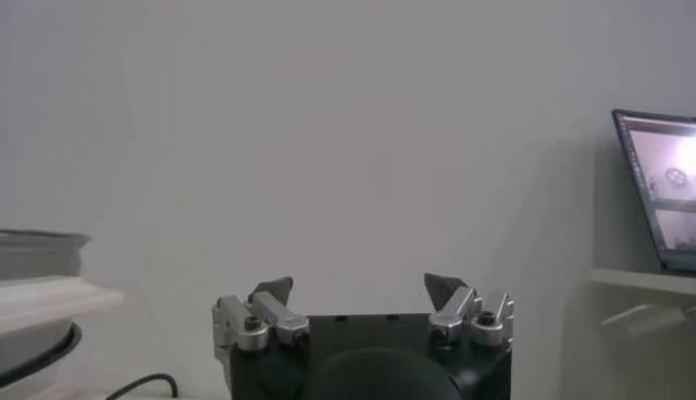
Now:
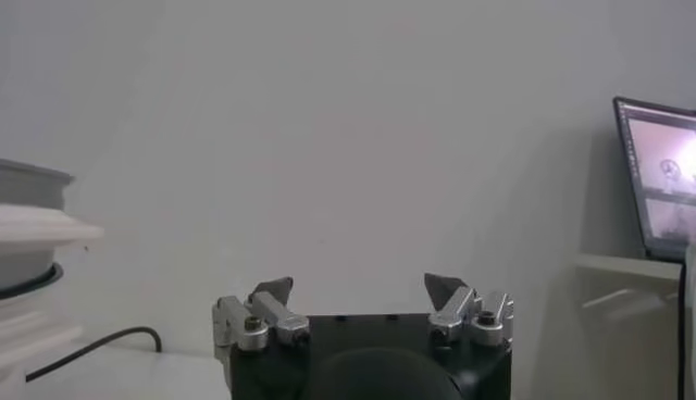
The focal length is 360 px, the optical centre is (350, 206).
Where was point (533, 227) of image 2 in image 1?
[543, 245]
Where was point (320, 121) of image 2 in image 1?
[323, 154]
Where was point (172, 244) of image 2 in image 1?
[183, 286]
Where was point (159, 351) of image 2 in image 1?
[175, 396]
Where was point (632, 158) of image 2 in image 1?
[637, 169]
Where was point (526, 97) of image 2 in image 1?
[525, 115]
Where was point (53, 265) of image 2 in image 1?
[71, 328]
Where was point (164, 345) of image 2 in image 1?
[180, 390]
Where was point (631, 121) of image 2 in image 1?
[632, 132]
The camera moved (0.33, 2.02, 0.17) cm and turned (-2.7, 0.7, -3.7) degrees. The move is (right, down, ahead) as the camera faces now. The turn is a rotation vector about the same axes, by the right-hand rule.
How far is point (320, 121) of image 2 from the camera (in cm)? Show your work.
In image 1: (323, 154)
Lens distortion: small
Corrected for the turn = (323, 154) rotated by (2.7, -0.7, 3.7) degrees = (322, 135)
Disparity in y = 135 - 121 = 14 px
Pixels from centre = 135 - 206 = -71 px
Depth = (focal length · move down - pixels from centre · move ahead) / disparity = (360 · 2.02 - (-71) · 0.17) / 14 = (727.2 - (-12.07)) / 14 = 739.27 / 14 = 52.8 cm
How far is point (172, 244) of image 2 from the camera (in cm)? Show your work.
In image 1: (183, 286)
Lens distortion: small
Corrected for the turn = (183, 286) rotated by (2.7, -0.7, 3.7) degrees = (175, 258)
Disparity in y = 258 - 244 = 14 px
Pixels from centre = 258 - 206 = 52 px
Depth = (focal length · move down - pixels from centre · move ahead) / disparity = (360 · 2.02 - 52 · 0.17) / 14 = (727.2 - 8.84) / 14 = 718.36 / 14 = 51.3 cm
